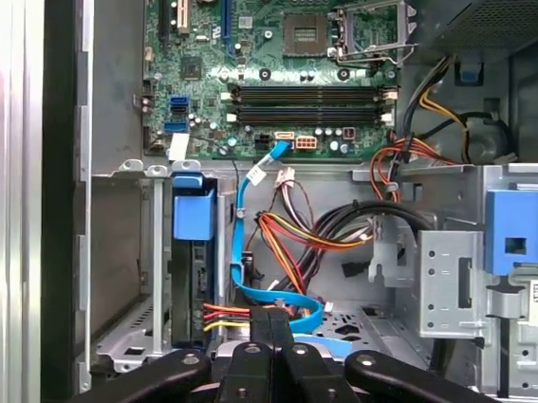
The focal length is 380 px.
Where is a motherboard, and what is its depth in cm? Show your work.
Position in the image: (274, 43)
Endpoints: (144, 54), (396, 54)
Apparent size = 396 - 144 = 252 px
Physical size ≈ 24.3 cm
Depth = focal length · physical size / apparent size = 380 · 24.3 / 252 = 36.6 cm
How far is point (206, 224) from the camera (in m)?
0.229
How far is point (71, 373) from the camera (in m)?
0.219
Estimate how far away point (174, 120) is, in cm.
37.4
